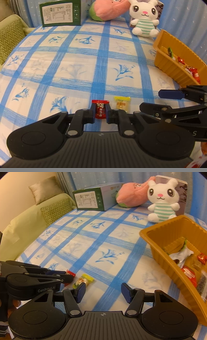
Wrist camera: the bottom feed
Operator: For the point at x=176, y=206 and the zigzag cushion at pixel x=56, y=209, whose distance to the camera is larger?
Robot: the zigzag cushion at pixel x=56, y=209
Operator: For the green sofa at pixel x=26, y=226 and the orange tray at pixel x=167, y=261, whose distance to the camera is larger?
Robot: the green sofa
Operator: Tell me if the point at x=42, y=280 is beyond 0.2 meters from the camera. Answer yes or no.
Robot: no
